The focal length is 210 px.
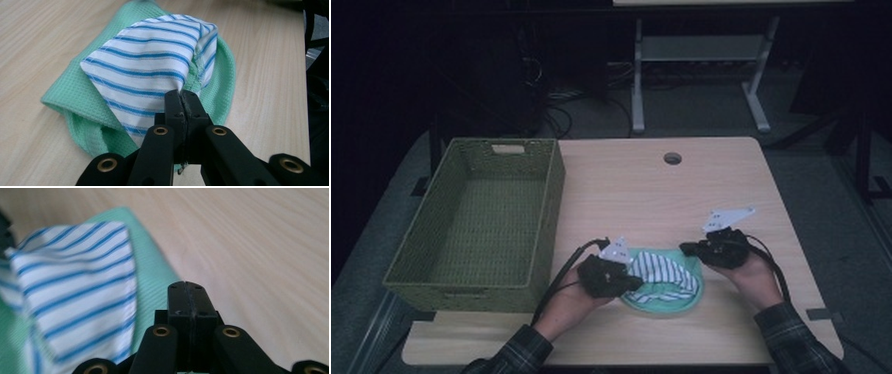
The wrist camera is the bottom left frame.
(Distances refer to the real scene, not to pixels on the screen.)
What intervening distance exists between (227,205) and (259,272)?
8.6cm

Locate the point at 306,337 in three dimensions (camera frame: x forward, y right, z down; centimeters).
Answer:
(14.3, 10.0, 4.0)

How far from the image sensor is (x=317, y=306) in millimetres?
155

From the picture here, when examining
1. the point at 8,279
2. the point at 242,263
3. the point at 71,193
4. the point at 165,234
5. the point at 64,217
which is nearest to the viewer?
the point at 8,279

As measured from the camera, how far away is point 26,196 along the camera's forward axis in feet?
0.790

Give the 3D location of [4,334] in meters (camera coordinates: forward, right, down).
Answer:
(0.149, -0.119, 0.040)

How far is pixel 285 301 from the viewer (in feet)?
0.518

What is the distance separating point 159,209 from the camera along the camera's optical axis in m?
0.217

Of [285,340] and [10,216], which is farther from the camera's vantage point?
[10,216]

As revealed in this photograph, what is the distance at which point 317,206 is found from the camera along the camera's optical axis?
0.210 metres

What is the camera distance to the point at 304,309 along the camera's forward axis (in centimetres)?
15.4

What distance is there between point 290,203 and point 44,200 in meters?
0.272

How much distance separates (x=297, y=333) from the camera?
145 millimetres

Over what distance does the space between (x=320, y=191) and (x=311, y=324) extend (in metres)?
0.161

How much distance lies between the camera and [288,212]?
20.7 centimetres

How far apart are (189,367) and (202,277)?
0.103 m

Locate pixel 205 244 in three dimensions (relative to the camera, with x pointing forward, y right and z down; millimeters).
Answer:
(190, 37, -34)

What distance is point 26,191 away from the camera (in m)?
0.247

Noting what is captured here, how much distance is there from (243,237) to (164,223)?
0.077 meters

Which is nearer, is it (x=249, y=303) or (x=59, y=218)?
(x=249, y=303)

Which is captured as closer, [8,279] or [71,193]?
[8,279]

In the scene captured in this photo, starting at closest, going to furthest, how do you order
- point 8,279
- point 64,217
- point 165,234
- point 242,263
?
1. point 8,279
2. point 242,263
3. point 165,234
4. point 64,217

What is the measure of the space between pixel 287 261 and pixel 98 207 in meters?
0.195
